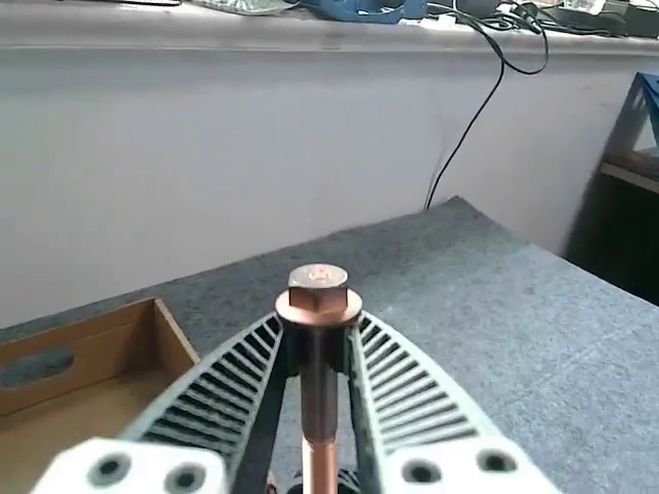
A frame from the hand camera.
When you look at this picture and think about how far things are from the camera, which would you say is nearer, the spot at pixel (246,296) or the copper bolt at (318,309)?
The copper bolt at (318,309).

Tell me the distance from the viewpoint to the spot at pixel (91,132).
376 mm.

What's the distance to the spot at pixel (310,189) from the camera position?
543 mm.

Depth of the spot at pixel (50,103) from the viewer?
347 mm.

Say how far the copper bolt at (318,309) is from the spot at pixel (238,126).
372 mm.

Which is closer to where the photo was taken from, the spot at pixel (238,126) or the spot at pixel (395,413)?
The spot at pixel (395,413).

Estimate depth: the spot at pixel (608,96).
854 mm.

